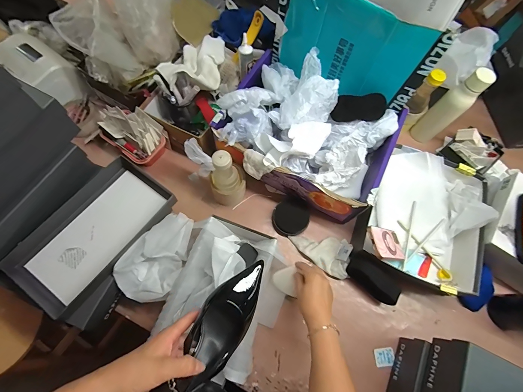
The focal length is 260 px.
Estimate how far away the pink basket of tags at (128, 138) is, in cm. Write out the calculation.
Edge pixels: (103, 108), (160, 155)
Physical size ≈ 19.4 cm
Size in pixels = √((160 − 103)² + (155 − 108)²) = 74 px
Depth = focal length × physical size / size in pixels = 260 × 19.4 / 74 = 68.2 cm
